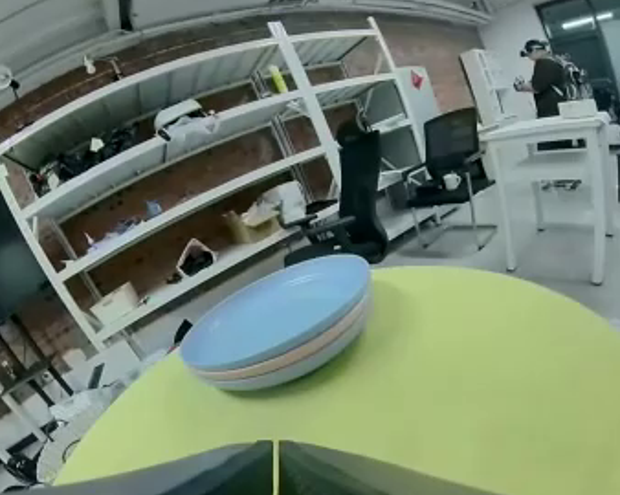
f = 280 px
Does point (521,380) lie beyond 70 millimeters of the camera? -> yep
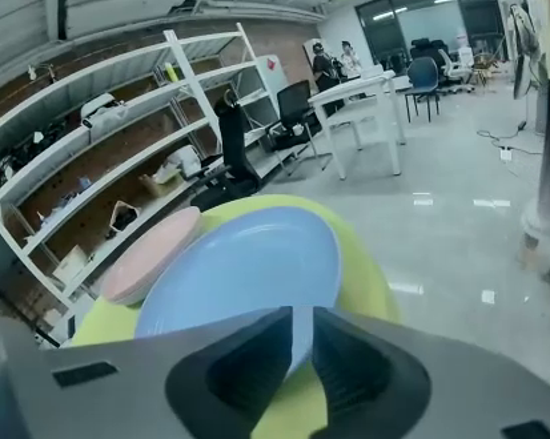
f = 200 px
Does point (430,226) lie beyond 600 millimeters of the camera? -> yep
